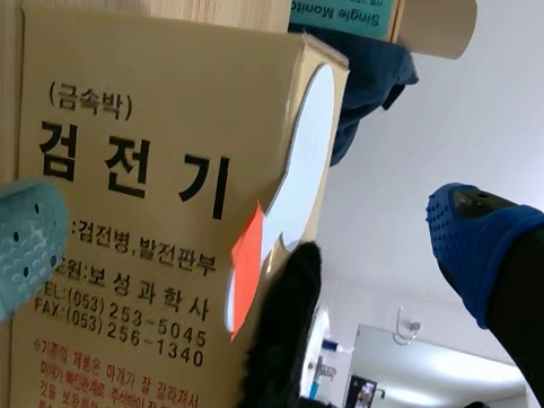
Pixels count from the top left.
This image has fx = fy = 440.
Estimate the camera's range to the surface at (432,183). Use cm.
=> The camera is 151.4 cm from the surface at (432,183).
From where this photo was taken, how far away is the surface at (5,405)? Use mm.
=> Close to 189 mm.
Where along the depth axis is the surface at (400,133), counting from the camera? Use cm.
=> The depth is 136.8 cm.
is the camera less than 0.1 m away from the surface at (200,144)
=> Nope
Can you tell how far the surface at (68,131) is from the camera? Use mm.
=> 153 mm, roughly.
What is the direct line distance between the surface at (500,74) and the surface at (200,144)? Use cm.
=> About 115.0 cm.
